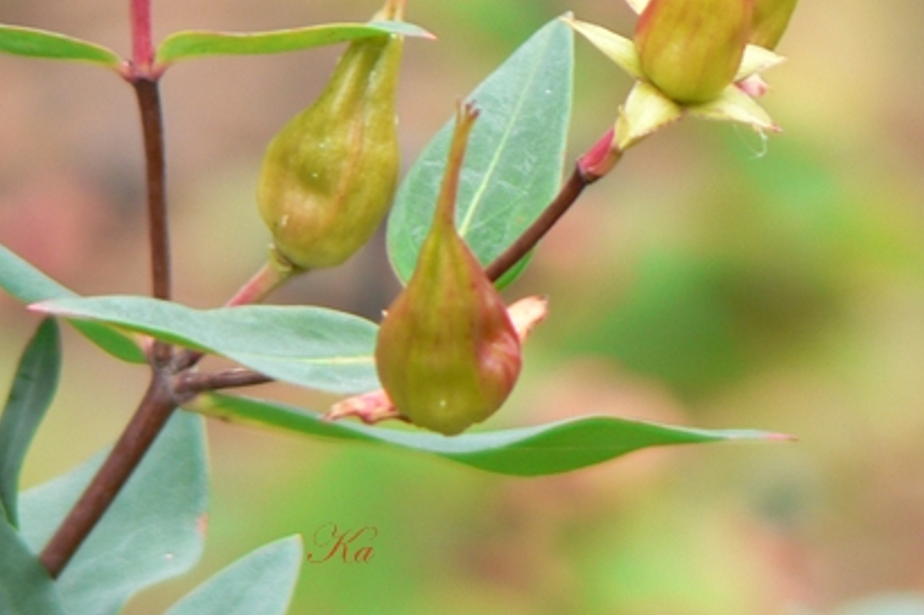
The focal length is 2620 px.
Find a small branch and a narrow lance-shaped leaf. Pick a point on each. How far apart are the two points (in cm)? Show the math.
Small branch: at (154, 184), depth ≈ 13.0 cm
Narrow lance-shaped leaf: at (491, 444), depth ≈ 12.4 cm
Difference across the image ≈ 2.1 cm
Depth difference = 13.0 − 12.4 = 0.6 cm
Total distance = √(difference across the image² + depth difference²) = √(2.1² + 0.6²) = 2.2 cm
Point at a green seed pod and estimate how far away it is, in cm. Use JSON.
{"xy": [342, 145], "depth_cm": 13.2}
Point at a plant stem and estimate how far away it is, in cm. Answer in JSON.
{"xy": [114, 471], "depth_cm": 13.3}
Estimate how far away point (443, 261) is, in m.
0.119
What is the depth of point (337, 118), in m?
0.132
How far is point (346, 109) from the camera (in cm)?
13.2
